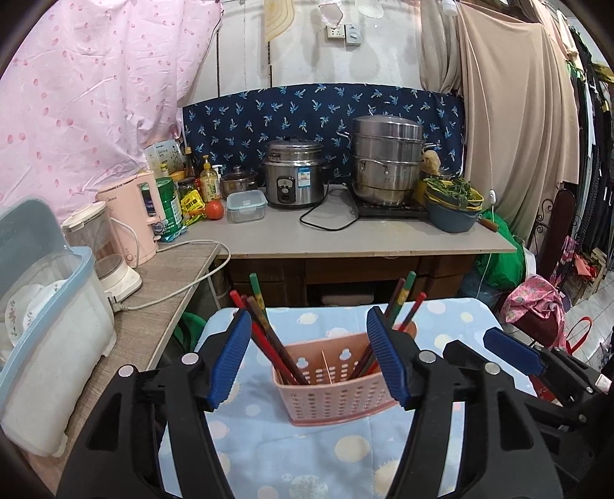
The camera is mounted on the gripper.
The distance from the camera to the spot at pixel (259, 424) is 29 centimetres.
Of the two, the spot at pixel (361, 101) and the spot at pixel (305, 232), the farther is the spot at pixel (361, 101).
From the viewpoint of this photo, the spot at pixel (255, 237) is 74 centimetres away.
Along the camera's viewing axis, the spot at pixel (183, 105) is 94 centimetres out.
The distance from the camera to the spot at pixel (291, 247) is 68 centimetres.
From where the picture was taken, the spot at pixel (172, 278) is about 52 centimetres away.
